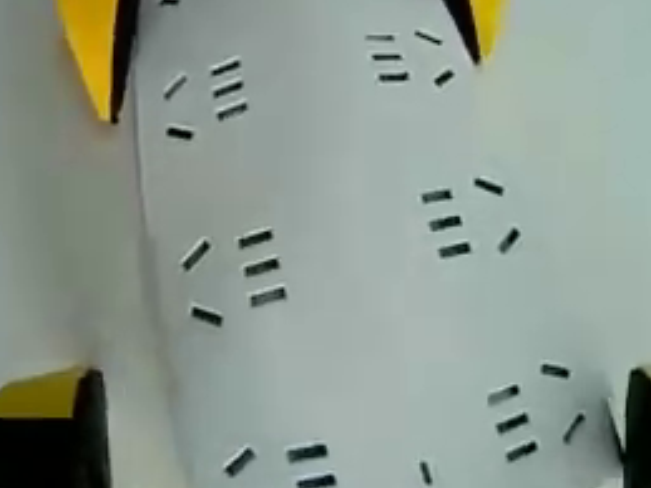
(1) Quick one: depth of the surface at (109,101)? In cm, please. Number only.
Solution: 13.8
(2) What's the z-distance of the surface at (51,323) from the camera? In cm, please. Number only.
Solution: 13.4
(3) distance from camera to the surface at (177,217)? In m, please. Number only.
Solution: 0.118
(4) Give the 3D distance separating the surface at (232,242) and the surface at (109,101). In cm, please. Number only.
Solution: 6.2
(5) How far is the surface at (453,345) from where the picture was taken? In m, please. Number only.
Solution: 0.103
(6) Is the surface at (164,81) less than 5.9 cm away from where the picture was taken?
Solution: no
